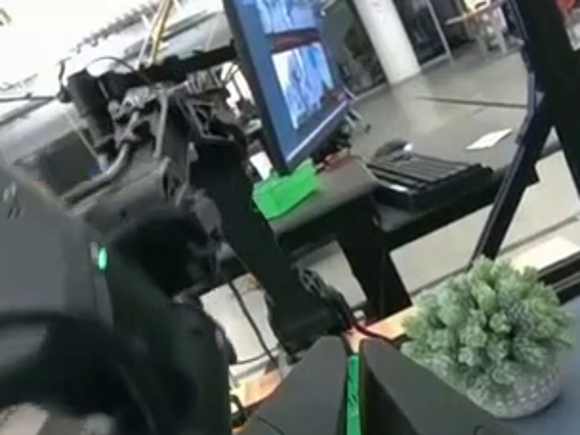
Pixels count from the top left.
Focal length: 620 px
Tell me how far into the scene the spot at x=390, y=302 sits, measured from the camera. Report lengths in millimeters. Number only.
1144

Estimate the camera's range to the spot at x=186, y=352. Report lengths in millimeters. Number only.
243

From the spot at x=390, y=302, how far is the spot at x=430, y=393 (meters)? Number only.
1.087

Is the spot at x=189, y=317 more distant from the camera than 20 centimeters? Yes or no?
yes

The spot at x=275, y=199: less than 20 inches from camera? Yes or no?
no

